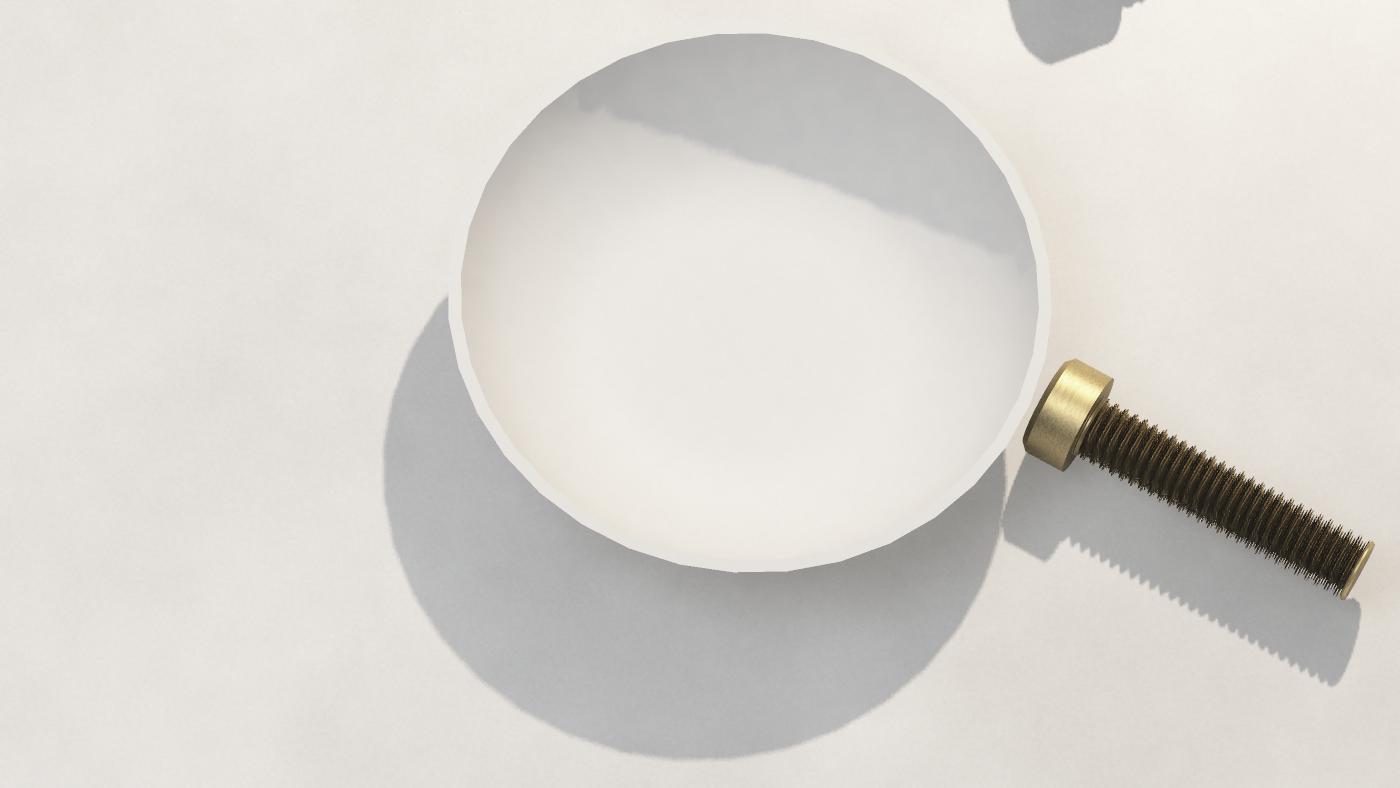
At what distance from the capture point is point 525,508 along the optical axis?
1168 mm

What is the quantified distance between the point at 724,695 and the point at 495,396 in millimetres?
87

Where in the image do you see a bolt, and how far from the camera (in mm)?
(1185, 477), 1156 mm

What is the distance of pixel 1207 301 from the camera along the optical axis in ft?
3.916

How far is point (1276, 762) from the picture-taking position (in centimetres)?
114.8

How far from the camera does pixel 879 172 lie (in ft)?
3.912

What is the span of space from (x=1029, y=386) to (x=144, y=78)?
0.231 meters

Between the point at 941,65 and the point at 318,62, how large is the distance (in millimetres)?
151

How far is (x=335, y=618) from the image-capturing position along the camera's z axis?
115.6 centimetres

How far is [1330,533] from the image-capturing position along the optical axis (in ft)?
3.798

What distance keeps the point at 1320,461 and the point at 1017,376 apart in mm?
79

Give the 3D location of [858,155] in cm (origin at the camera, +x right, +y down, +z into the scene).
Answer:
(3.8, -5.7, 119.3)

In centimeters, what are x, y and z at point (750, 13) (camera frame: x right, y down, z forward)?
(1.2, -9.3, 122.1)

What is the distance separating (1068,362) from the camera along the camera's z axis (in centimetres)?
116.3

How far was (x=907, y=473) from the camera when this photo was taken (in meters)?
1.161
